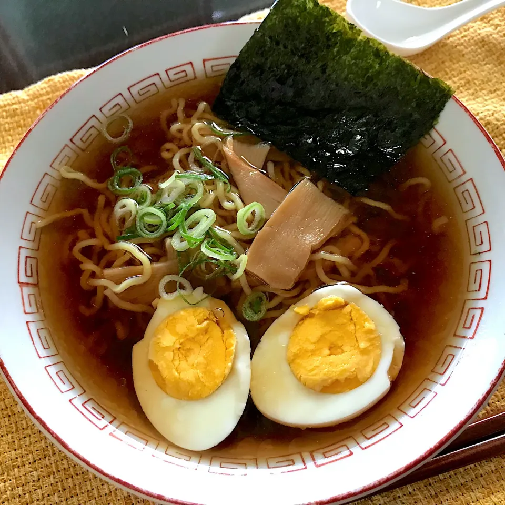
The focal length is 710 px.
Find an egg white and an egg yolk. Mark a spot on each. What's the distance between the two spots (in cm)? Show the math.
Egg white: pixel (194, 412), depth ≈ 24.9 cm
Egg yolk: pixel (333, 346), depth ≈ 25.4 cm
Offset in the image plane ≈ 5.5 cm
Depth offset = 25.4 - 24.9 = 0.5 cm
Distance = √(offset in the image plane² + depth offset²) = √(5.5² + 0.5²) = 5.5 cm
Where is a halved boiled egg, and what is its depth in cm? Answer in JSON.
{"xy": [192, 371], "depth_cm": 24.9}
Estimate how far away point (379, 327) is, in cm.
26.0
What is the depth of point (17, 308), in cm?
25.4
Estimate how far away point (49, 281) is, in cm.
27.4
